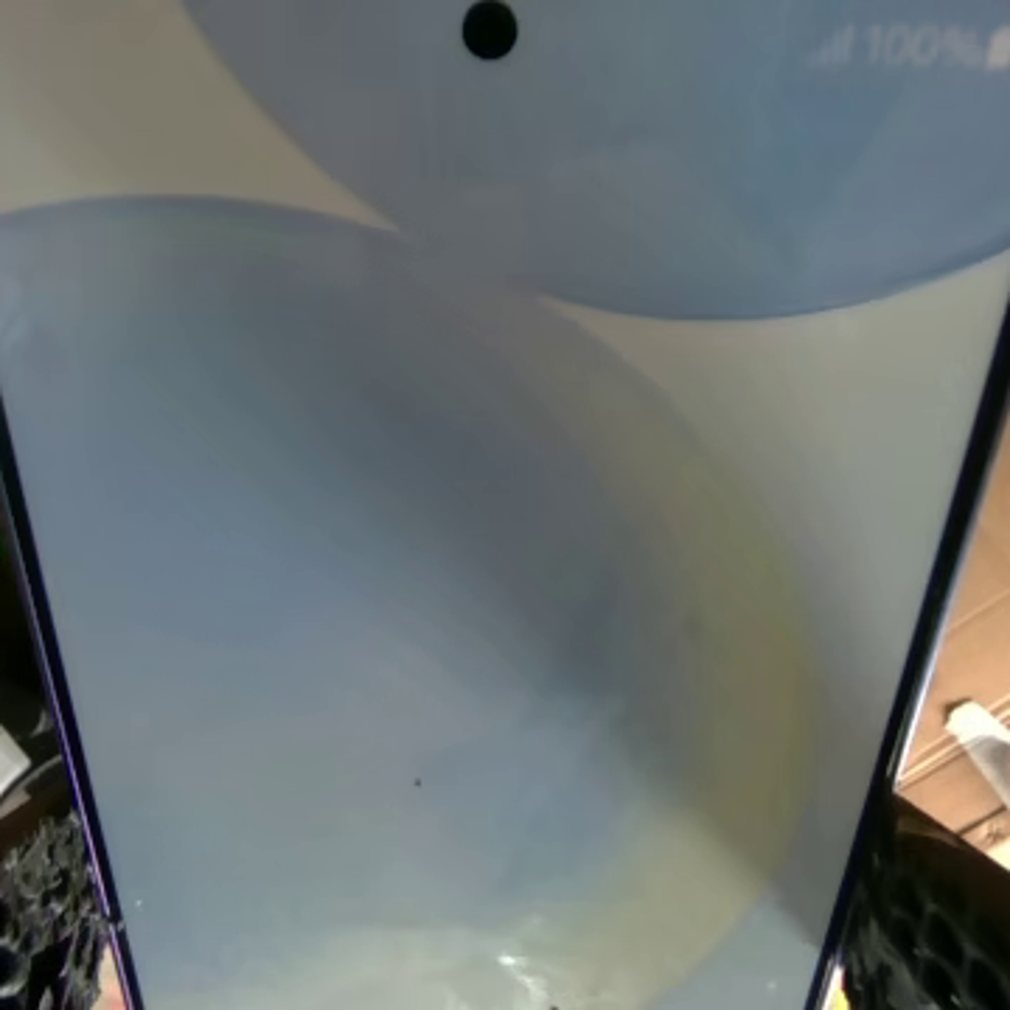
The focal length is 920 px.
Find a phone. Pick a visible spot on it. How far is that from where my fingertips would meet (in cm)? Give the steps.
Where the fingertips would meet: pixel (481, 828), depth ~ 9.5 cm
Phone: pixel (489, 562), depth ~ 7.7 cm
Forward = object depth - fingertip depth = 7.7 - 9.5 = -1.8 cm
Right of the fingertips ~ 0.1 cm
Down from the fingertips ~ -2.9 cm
Total distance = sqrt(forward**2 + right**2 + down**2) = sqrt((-1.8)**2 + 0.1**2 + (-2.9)**2) = 3.4 cm
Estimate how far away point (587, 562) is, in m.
0.076
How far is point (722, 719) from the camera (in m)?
0.082
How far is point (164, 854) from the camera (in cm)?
9.0
